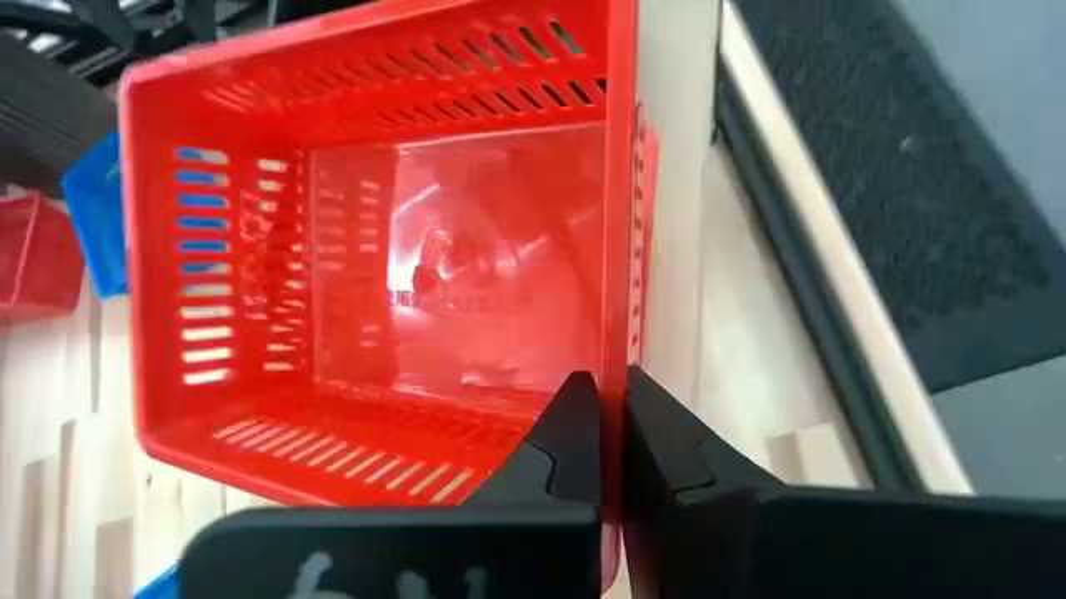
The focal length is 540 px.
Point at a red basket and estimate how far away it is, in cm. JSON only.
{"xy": [42, 265], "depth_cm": 52.8}
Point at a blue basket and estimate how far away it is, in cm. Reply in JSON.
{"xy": [90, 183], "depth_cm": 46.6}
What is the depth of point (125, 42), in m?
0.573
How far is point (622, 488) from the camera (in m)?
0.085
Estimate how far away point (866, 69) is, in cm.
70.0
